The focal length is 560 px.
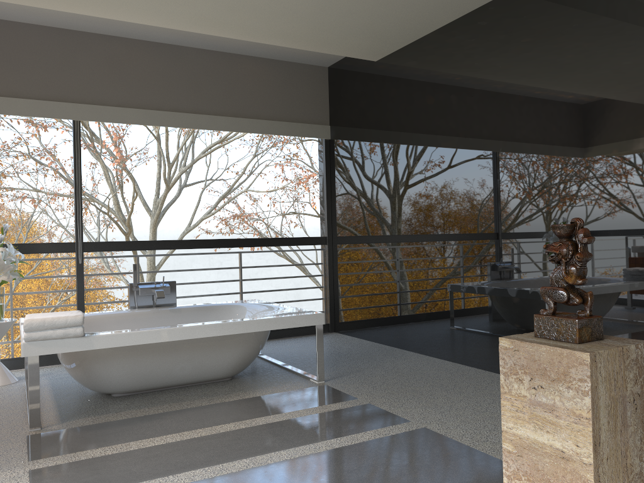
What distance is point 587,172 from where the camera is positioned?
349 cm

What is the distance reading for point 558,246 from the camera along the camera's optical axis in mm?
1748

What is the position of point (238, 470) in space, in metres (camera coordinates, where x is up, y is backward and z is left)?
(-1.06, -2.52, 0.38)

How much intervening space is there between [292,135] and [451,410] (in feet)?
12.0

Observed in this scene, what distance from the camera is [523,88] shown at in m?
3.91

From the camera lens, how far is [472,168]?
4357mm

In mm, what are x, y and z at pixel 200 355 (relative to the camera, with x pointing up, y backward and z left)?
(-829, -3882, 847)

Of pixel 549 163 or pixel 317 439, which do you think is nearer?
pixel 317 439

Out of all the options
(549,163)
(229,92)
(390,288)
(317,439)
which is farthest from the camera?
(229,92)

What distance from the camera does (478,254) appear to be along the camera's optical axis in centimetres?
432

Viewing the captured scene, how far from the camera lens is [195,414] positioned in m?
3.37

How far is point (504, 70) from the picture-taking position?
406 cm

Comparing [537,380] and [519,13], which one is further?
[519,13]

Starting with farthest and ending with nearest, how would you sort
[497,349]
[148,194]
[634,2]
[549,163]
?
[148,194] → [497,349] → [549,163] → [634,2]

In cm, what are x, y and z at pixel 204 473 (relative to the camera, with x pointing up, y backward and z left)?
(-106, -249, 53)

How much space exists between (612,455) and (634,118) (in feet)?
7.62

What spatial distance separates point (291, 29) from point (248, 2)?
61cm

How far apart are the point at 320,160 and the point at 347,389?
24.9 feet

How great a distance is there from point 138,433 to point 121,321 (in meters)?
1.58

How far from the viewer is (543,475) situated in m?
1.66

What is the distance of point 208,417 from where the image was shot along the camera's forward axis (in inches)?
130

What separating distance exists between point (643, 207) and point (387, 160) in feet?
8.35

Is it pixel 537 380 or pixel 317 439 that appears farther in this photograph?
pixel 317 439
